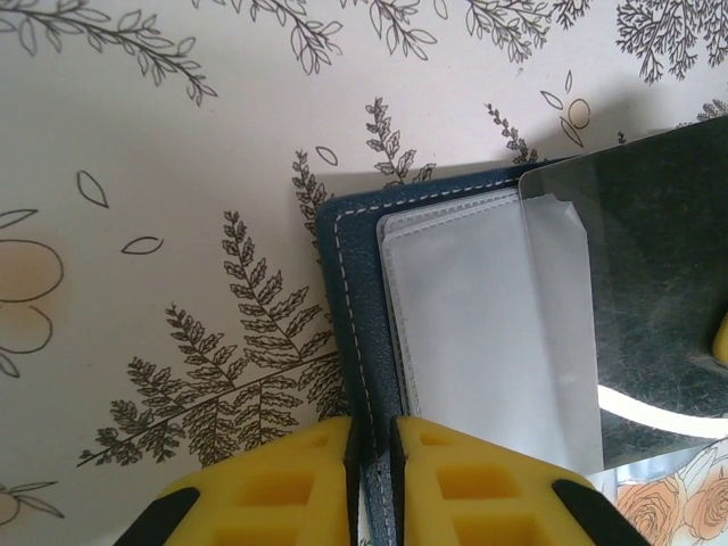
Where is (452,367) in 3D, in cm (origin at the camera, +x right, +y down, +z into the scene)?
(2.0, 2.2, 10.3)

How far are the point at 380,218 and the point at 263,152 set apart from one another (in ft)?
0.087

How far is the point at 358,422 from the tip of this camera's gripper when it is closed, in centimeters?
0.6

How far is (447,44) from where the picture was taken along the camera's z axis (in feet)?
0.314

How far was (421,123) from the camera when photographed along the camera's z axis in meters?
0.097

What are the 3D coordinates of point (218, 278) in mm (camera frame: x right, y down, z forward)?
(-29, 1, 86)

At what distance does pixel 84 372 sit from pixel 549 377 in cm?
10.4

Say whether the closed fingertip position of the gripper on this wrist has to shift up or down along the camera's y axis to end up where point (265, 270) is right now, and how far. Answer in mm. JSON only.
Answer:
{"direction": "up", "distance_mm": 35}

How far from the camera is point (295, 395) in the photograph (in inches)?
3.80

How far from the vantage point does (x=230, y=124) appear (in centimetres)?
8.2

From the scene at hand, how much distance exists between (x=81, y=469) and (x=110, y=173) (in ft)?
0.182

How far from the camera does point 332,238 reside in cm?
9.0

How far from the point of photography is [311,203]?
0.091 metres

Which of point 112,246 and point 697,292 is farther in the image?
point 697,292

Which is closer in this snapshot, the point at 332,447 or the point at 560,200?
the point at 332,447

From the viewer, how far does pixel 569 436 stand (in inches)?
4.68

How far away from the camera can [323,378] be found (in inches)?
3.87

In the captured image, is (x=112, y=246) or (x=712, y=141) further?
(x=712, y=141)

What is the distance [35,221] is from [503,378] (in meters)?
0.101

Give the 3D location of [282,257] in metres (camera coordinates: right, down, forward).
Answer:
(-0.017, -0.003, 0.090)

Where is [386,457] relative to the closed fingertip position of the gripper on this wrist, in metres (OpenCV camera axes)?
(0.002, 0.008, 0.008)

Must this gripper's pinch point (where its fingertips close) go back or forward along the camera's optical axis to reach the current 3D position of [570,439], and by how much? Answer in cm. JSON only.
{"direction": "forward", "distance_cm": 2.6}

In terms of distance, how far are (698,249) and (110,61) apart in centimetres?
13.1

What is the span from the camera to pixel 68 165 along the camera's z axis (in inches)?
2.91
